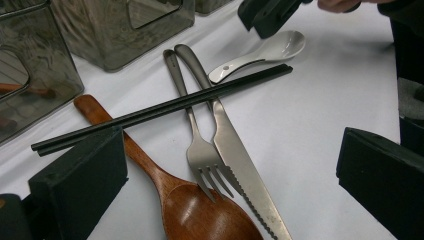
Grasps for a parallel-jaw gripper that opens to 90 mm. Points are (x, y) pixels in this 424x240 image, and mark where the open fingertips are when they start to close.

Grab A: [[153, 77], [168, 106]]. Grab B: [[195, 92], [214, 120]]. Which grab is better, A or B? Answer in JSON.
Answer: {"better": "B", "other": "misses"}

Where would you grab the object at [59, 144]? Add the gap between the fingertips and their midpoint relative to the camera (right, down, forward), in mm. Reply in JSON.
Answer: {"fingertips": [[184, 84], [220, 136]], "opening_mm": 68, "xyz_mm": [-8, -10, 188]}

